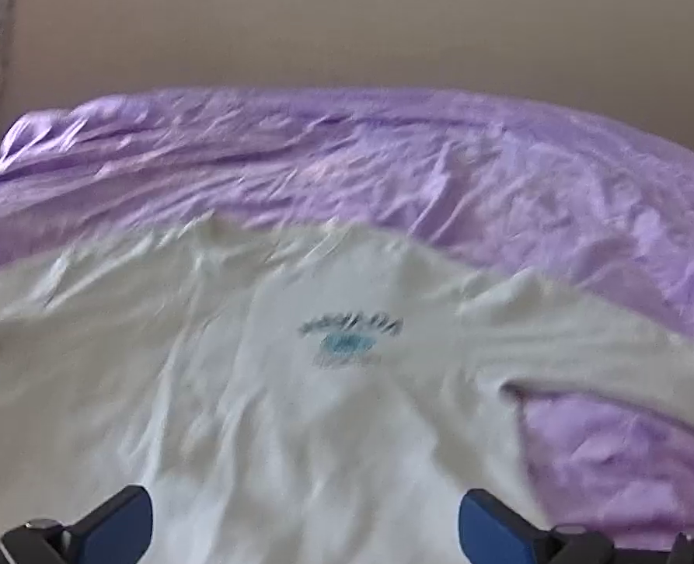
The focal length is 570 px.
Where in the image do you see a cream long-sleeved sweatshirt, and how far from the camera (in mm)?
[238, 380], 483 mm

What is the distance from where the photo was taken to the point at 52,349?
1.626 ft

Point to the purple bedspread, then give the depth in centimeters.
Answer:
(471, 178), 88.5 centimeters

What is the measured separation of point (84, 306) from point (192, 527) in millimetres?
328

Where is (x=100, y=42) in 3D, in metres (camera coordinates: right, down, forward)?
(-0.885, -0.917, 1.908)

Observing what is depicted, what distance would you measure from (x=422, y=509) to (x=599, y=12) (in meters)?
2.139

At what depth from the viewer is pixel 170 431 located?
407 millimetres

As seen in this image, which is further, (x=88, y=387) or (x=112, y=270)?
(x=112, y=270)

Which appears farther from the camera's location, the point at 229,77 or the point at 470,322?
the point at 229,77

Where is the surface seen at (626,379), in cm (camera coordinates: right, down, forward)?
(24.9, 7.9, 47.2)

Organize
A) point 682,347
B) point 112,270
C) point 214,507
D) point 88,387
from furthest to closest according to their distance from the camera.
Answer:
point 112,270, point 682,347, point 88,387, point 214,507

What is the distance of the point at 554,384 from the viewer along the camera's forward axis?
0.469 m

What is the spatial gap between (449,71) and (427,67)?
0.261 feet

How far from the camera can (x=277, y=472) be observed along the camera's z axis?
1.218ft

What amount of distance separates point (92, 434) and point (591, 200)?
0.722 meters

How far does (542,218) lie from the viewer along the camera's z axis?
0.759 m

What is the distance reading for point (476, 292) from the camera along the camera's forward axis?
61.4 centimetres

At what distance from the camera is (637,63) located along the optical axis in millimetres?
1955

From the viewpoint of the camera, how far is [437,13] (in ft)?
6.290
